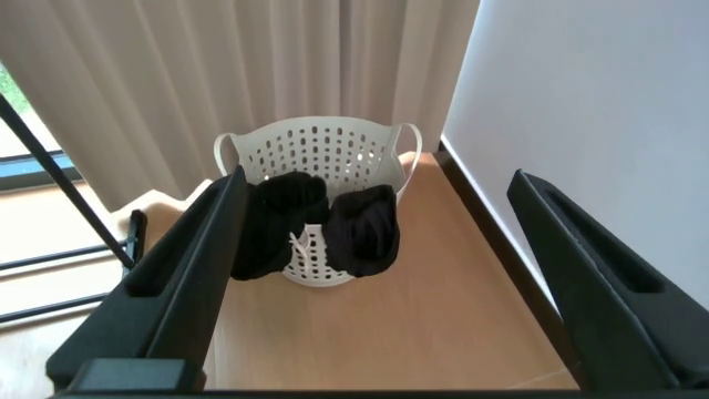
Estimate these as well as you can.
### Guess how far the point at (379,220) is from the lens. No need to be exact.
It's 79cm away.

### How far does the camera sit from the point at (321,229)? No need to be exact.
That's 76cm.

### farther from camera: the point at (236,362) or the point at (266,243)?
That would be the point at (236,362).

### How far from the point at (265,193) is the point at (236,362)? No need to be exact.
Somewhere around 39cm.

